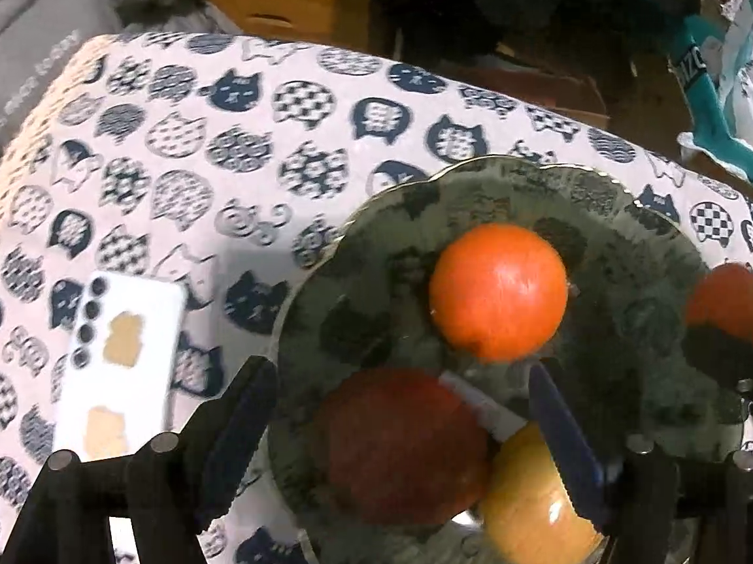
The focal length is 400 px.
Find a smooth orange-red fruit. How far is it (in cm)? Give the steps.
Position in the image: (499, 290)
Edges: (468, 352), (529, 230)
Apparent span = √((529 - 468)² + (352 - 230)²) = 136 px
True span ≈ 6.3 cm
Depth = focal length · true span / apparent span = 400 · 6.3 / 136 = 18.5 cm
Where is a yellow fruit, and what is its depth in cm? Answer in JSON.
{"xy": [535, 506], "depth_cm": 12.3}
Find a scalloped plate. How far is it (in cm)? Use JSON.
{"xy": [651, 231], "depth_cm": 19.6}
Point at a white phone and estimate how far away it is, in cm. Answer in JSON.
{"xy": [118, 370], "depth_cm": 17.2}
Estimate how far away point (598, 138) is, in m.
0.250
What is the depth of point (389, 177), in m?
0.234
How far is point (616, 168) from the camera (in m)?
0.245
